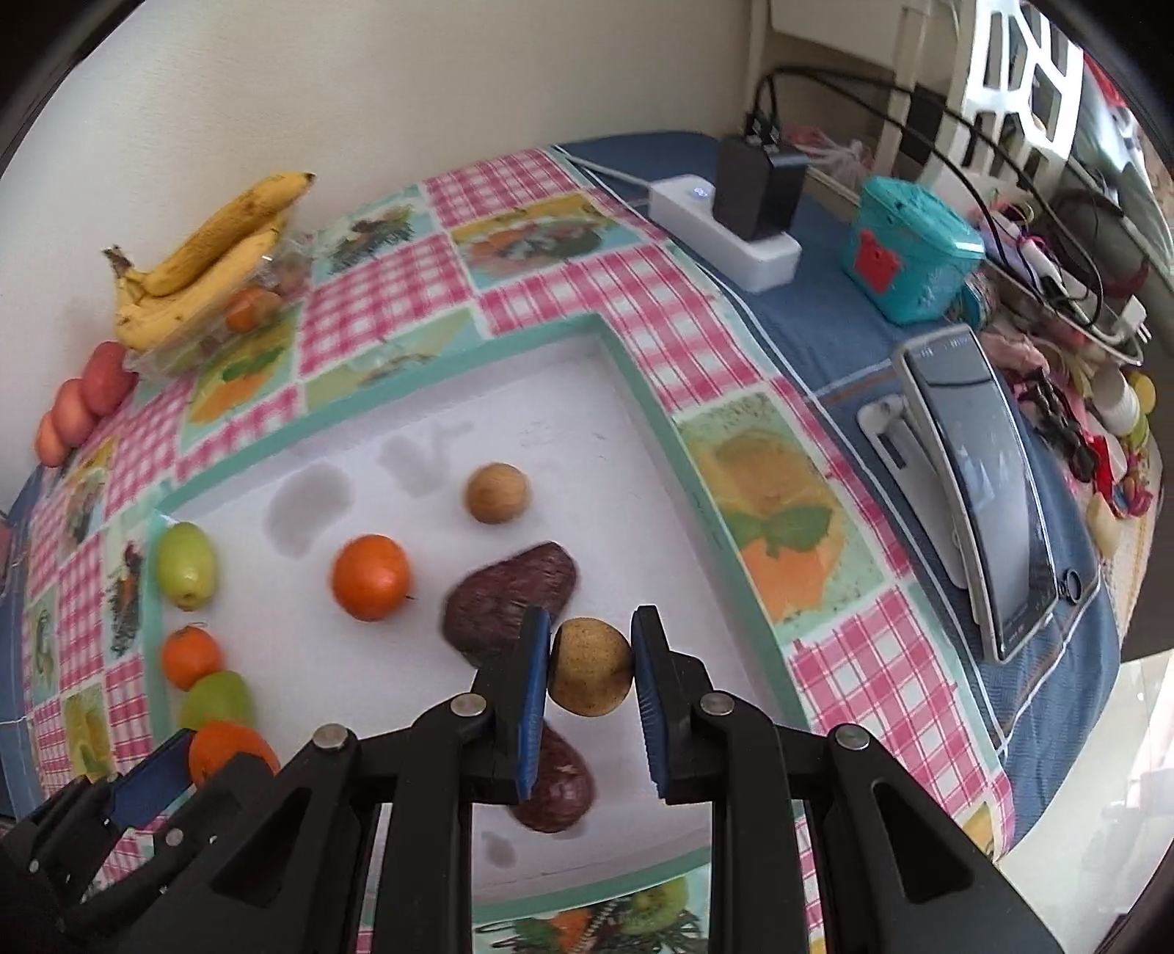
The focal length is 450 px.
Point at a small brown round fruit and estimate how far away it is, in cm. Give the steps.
Position in the image: (495, 494)
Edges: (465, 493), (529, 493)
Size in the image = 529 - 465 = 64 px
True size: about 2.6 cm
Depth = focal length * true size / size in the image = 450 * 2.6 / 64 = 18.3 cm
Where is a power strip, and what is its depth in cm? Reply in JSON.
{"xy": [679, 203], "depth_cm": 25.3}
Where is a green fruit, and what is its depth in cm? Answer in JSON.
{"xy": [221, 697], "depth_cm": 13.4}
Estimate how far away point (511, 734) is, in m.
0.073
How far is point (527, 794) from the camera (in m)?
0.067
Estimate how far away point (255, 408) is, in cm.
22.7
